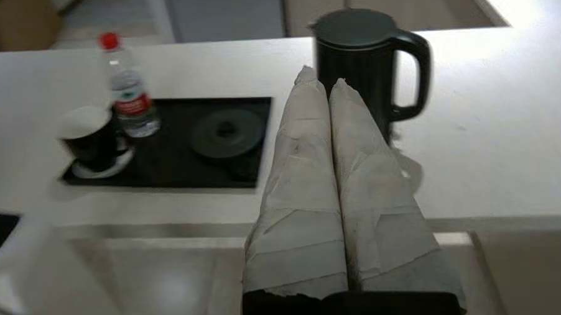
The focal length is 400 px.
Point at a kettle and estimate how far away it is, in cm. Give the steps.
Position in the image: (362, 63)
Endpoints: (319, 18), (425, 106)
Size in pixels = sqrt((425 - 319)^2 + (106 - 18)^2) = 138 px
Physical size: about 21.4 cm
Depth = focal length * physical size / size in pixels = 400 * 21.4 / 138 = 62.0 cm
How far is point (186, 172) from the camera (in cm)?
71.4
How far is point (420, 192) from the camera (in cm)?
63.4
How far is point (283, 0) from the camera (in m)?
2.137
